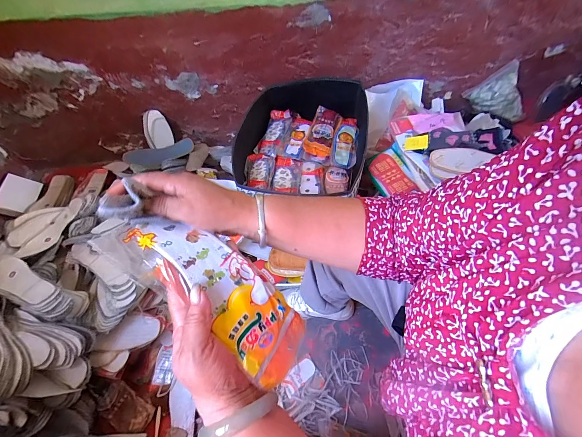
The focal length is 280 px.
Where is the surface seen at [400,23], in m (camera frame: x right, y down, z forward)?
(0.377, -0.669, 0.951)

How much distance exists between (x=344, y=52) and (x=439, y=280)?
38.50 inches

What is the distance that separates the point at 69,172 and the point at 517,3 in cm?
183.9

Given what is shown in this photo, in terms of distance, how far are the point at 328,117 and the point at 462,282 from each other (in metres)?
0.758

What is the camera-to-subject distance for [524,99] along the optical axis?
124.7 centimetres

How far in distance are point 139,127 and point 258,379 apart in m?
1.143

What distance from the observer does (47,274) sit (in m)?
0.724

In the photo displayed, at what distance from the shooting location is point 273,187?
2.557 feet

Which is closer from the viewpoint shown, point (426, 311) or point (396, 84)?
point (426, 311)

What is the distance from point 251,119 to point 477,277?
91.3 centimetres

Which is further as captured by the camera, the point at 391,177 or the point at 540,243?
the point at 391,177

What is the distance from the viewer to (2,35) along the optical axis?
80.8 centimetres

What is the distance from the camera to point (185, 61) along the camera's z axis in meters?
0.949

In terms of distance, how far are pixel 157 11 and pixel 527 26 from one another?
1.287 m

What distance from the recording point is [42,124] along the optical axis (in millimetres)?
1037

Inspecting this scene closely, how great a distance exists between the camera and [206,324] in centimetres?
24.1

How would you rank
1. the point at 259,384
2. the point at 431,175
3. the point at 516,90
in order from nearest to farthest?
the point at 259,384 → the point at 431,175 → the point at 516,90

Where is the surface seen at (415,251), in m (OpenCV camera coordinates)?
(0.141, 0.037, 0.315)

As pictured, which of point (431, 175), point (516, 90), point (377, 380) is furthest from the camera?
point (516, 90)

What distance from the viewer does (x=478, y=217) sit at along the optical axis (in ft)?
0.767

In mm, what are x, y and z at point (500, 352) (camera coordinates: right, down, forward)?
(142, 90, 188)

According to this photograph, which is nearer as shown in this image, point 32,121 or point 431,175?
point 431,175

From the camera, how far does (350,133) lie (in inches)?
34.61
